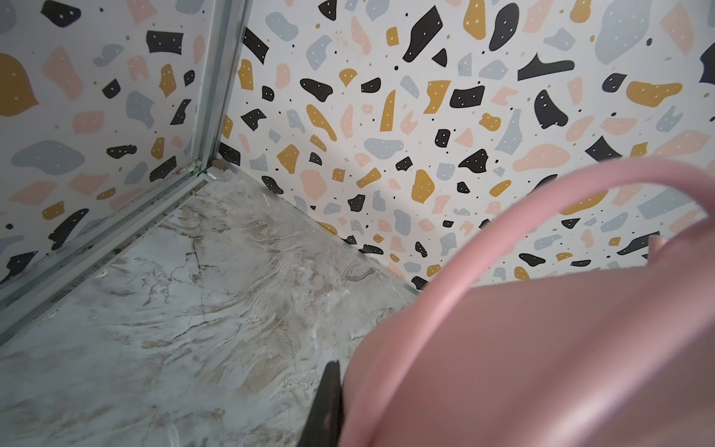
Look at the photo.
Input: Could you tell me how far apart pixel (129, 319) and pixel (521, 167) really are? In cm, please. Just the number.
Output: 56.4
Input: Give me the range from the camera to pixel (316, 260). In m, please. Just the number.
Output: 0.464
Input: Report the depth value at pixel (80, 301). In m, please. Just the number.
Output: 0.263
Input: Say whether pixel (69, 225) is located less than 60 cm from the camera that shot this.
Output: Yes
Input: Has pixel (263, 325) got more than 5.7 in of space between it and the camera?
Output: Yes
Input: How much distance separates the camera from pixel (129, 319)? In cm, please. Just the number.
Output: 27.6
